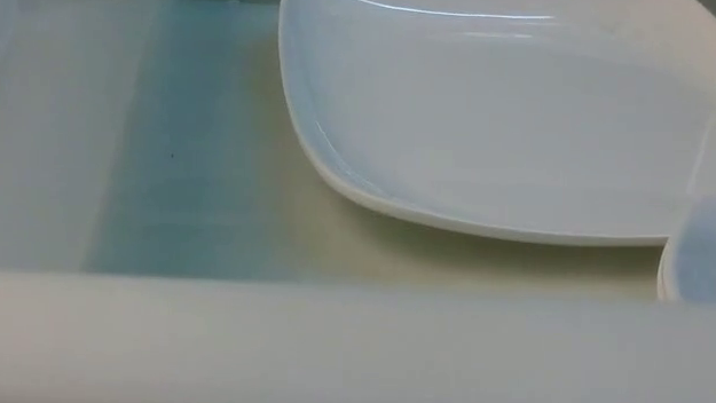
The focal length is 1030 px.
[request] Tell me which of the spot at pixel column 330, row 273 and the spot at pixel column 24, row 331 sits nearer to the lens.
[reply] spot at pixel column 24, row 331
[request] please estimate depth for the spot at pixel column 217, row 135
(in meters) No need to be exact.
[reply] 0.46
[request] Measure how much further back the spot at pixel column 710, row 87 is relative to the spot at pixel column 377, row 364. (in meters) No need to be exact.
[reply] 0.40
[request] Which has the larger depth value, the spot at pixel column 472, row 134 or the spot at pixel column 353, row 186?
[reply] spot at pixel column 472, row 134
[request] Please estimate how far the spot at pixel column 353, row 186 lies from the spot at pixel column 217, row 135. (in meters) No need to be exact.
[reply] 0.08
